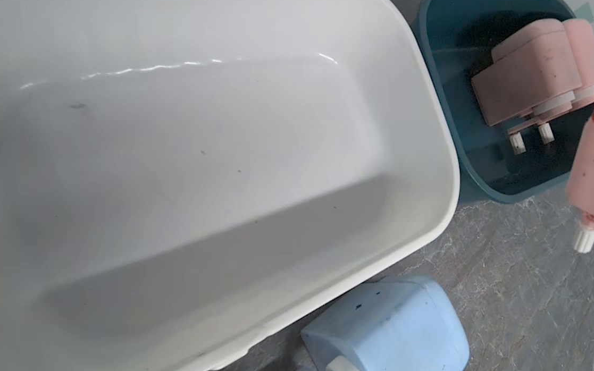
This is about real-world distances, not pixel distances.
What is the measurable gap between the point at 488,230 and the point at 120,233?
0.29 m

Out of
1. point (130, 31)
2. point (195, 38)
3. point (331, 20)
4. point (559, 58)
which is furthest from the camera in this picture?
point (559, 58)

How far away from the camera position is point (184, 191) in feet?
0.73

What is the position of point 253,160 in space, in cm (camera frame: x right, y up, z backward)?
(-2.5, 1.4, -24.1)

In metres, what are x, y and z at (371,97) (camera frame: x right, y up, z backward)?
(0.059, 0.063, -0.273)

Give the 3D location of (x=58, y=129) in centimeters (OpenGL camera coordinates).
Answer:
(-11.7, 2.5, -20.9)

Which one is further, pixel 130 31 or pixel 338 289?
pixel 130 31

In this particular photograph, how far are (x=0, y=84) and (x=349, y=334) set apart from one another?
0.20 metres

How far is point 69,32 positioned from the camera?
192 millimetres

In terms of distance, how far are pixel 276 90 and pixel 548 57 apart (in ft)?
0.75

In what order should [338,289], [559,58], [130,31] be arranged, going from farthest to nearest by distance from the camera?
[559,58] → [130,31] → [338,289]

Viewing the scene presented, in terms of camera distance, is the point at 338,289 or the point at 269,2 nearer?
the point at 338,289

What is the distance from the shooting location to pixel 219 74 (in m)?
0.25

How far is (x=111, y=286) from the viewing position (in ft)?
0.65

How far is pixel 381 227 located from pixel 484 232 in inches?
4.76

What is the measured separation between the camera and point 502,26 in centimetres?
34.3

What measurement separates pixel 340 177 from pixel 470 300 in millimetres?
153

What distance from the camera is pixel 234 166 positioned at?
0.24 metres

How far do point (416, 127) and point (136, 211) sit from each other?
179mm

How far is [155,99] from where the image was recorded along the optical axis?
229 mm

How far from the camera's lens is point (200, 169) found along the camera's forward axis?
228 mm

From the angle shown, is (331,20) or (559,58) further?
(559,58)

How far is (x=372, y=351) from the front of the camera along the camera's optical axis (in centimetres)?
15.9
